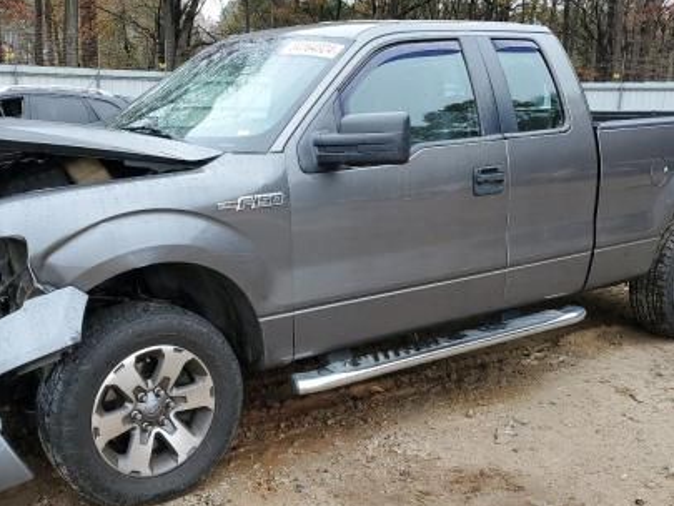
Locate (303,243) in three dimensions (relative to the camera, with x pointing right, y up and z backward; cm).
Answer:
(-14, 4, -347)

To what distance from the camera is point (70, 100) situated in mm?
9024

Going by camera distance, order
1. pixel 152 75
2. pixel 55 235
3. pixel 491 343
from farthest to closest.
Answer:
1. pixel 152 75
2. pixel 491 343
3. pixel 55 235

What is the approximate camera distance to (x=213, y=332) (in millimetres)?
3257

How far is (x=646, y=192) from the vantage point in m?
4.93

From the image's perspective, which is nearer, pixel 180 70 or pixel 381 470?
pixel 381 470

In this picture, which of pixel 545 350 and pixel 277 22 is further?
pixel 277 22

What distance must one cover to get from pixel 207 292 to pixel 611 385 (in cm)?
247

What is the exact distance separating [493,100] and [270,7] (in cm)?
2865

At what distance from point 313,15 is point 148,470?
28.5 metres

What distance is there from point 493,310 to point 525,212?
532 millimetres

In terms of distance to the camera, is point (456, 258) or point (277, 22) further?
point (277, 22)

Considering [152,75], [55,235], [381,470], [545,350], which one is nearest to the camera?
[55,235]

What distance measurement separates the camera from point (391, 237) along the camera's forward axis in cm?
374

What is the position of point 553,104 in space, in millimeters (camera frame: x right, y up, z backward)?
(1171, 807, -4521)

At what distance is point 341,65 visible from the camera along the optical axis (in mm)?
3665

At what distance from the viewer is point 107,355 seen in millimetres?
2955

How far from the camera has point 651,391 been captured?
4.57m

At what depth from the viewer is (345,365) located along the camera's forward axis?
3.68 metres

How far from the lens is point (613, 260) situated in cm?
483

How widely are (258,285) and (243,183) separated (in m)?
0.42

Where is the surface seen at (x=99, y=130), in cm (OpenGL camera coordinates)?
(-100, 51, -338)

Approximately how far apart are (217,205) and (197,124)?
626 mm
